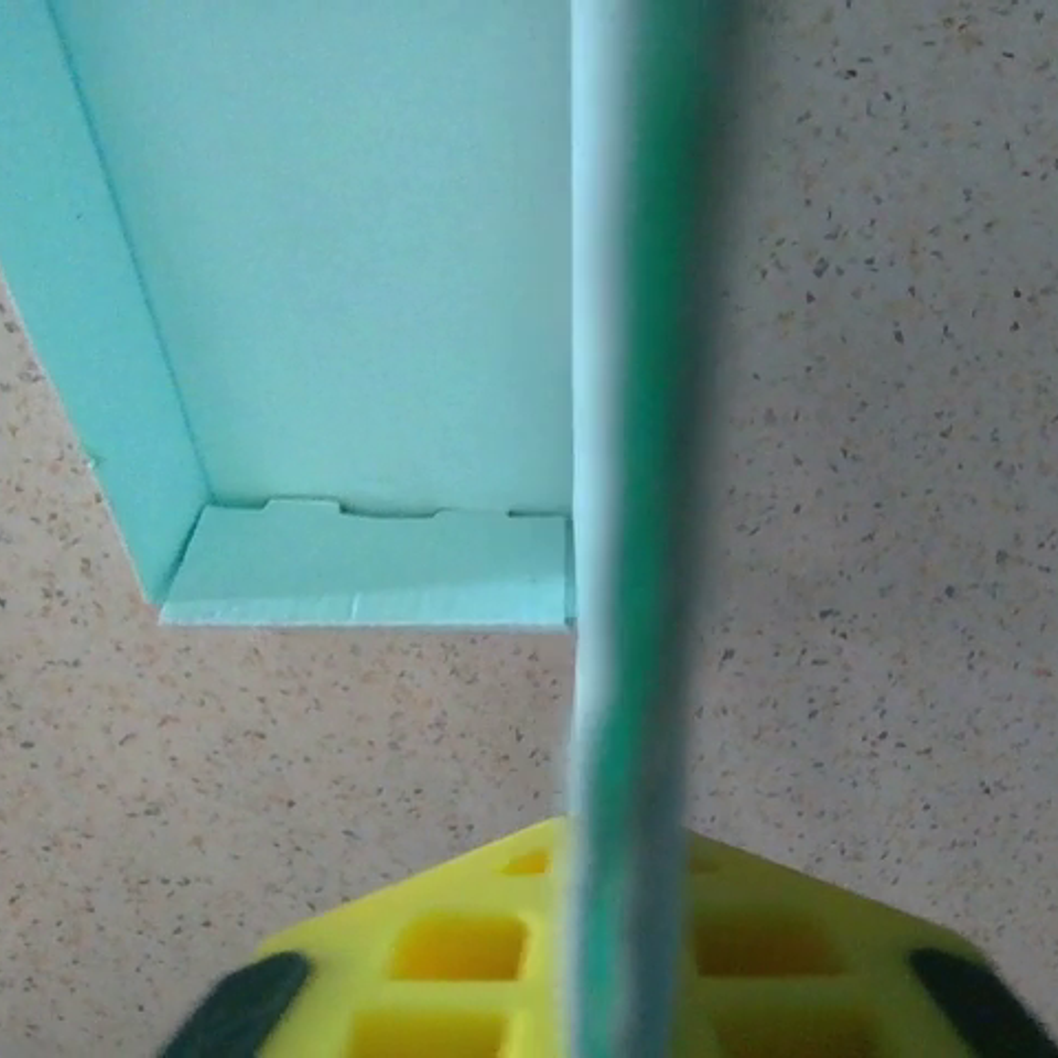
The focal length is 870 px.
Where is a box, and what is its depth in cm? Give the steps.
Pixel: (276, 221)
Edges: (20, 314), (571, 314)
Span in the image = 571 - 20 = 551 px
Physical span ~ 11.8 cm
Depth = focal length * physical span / span in the image = 870 * 11.8 / 551 = 18.6 cm
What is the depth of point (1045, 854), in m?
0.290
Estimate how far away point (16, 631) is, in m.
0.246
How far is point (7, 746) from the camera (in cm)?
25.9
